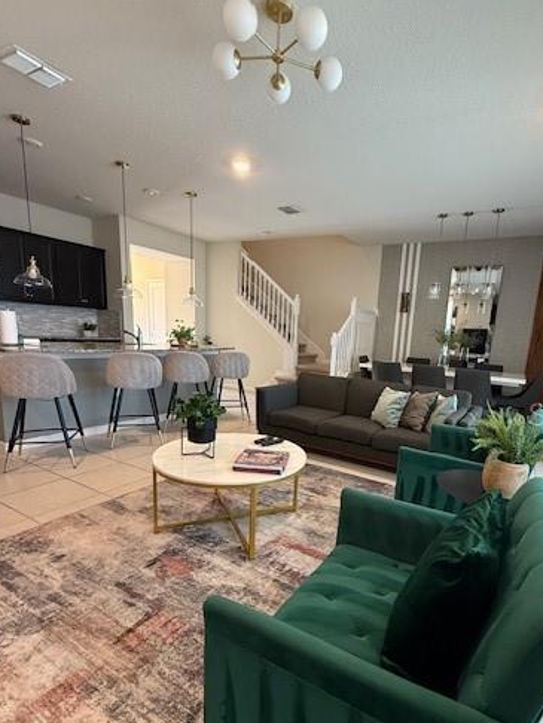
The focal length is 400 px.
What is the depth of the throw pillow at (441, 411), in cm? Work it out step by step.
Edge pixels: (444, 395), (428, 432)
Physical span ≈ 35.3 cm
Apparent span = sqrt((444 - 428)^2 + (432 - 395)^2) = 40 px
Depth = focal length * physical span / apparent span = 400 * 35.3 / 40 = 353.0 cm
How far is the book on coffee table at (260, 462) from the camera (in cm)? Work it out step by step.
Edge pixels: (236, 458), (288, 463)
Physical span ≈ 32.2 cm
Apparent span = sqrt((288 - 236)^2 + (463 - 458)^2) = 52 px
Depth = focal length * physical span / apparent span = 400 * 32.2 / 52 = 247.7 cm
